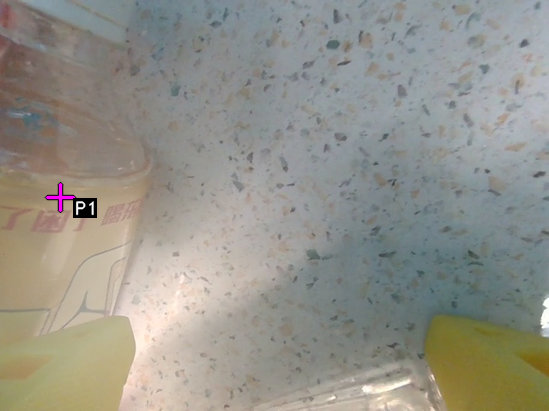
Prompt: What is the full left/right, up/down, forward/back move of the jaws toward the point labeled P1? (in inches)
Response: left 1.8, then up 1.7, then back 0.2

